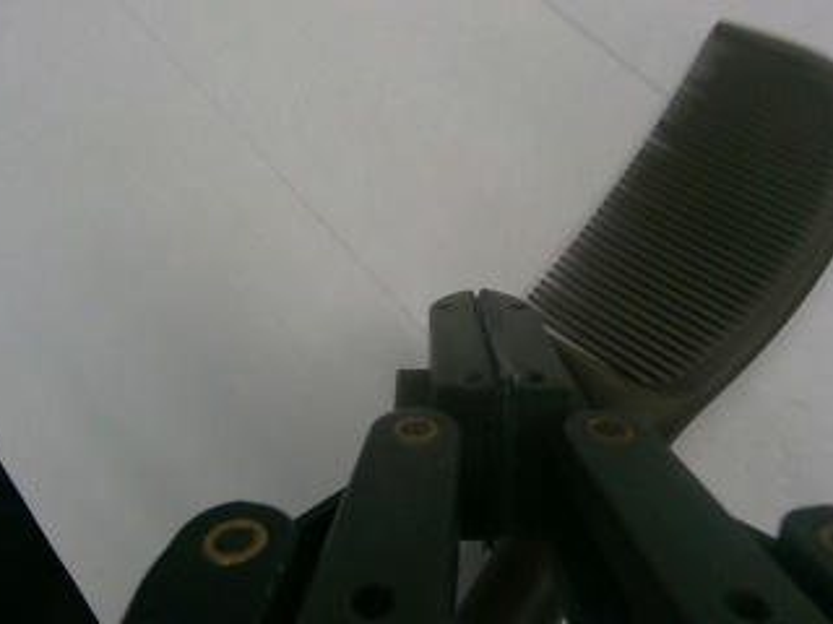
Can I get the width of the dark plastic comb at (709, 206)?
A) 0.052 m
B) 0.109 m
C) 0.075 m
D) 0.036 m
A) 0.052 m
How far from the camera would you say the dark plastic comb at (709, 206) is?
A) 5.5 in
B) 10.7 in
A) 5.5 in
